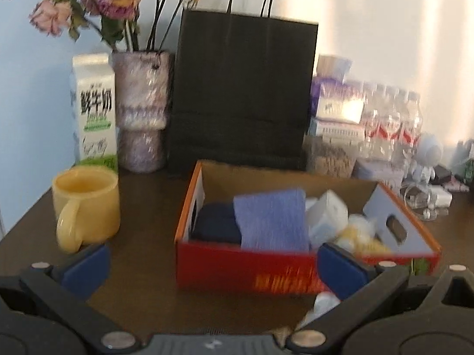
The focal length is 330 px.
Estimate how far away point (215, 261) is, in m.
0.333
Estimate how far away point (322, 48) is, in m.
0.655
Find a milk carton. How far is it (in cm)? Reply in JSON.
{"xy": [92, 80], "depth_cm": 52.6}
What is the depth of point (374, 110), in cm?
67.5
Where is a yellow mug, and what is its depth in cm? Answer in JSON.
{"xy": [80, 212], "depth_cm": 39.0}
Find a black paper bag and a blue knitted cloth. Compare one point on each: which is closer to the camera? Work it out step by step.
Black paper bag: at (242, 73), depth ~ 57.5 cm
Blue knitted cloth: at (271, 220), depth ~ 41.8 cm
Comparison: 41.8 < 57.5
Closer: blue knitted cloth
